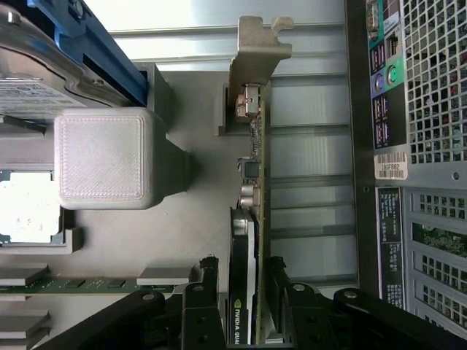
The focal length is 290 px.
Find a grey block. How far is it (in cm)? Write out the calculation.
Location: (102, 157)
Edges: (121, 108), (121, 209)
Apparent size = 209 - 108 = 101 px
True size ≈ 2.8 cm
Depth = focal length × true size / apparent size = 290 × 2.8 / 101 = 8.0 cm
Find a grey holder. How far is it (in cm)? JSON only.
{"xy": [165, 275], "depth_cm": 20.0}
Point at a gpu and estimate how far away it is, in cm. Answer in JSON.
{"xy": [246, 219], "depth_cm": 14.7}
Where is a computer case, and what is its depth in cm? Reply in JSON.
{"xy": [430, 109], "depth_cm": 15.0}
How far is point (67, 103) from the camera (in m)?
0.149
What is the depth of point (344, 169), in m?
0.225
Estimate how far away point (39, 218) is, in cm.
20.1
